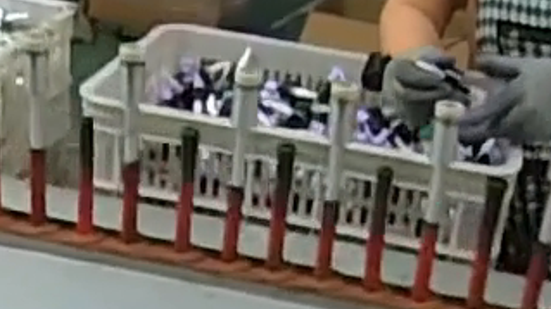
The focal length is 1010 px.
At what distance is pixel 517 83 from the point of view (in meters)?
1.153

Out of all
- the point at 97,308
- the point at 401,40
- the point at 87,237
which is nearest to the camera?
the point at 97,308

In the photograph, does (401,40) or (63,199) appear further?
(401,40)

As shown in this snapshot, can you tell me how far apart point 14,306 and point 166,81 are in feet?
1.728

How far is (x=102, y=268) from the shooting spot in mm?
1021

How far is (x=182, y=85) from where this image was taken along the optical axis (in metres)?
1.432

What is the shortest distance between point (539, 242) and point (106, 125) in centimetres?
50.2

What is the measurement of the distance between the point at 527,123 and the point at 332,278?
0.304m

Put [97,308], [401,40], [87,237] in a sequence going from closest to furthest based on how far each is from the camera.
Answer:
[97,308] < [87,237] < [401,40]

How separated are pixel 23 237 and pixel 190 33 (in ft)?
1.585

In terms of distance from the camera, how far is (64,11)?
57.72 inches

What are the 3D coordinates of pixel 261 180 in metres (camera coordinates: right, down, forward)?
(-0.016, 0.030, 1.166)

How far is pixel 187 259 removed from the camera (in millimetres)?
1046

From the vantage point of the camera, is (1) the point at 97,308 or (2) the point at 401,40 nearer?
(1) the point at 97,308

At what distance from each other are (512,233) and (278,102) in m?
0.418

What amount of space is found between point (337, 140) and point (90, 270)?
28.3cm

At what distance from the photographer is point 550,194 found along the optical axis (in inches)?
37.27

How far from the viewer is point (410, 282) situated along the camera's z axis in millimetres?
1044

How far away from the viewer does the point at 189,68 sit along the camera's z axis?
1436mm

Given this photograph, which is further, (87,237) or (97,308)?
(87,237)

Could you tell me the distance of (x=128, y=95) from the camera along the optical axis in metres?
0.993

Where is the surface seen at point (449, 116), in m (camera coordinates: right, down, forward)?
(0.165, -0.036, 0.947)

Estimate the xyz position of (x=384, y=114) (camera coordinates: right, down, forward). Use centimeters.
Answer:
(14.8, -5.4, 136.8)
